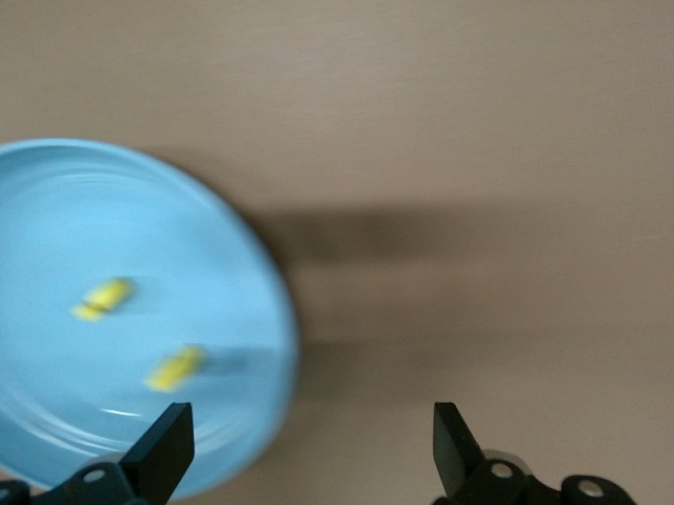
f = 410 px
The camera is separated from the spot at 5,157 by 18 centimetres.
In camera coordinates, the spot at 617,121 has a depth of 19 centimetres.
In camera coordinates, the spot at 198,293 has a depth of 21 centimetres.
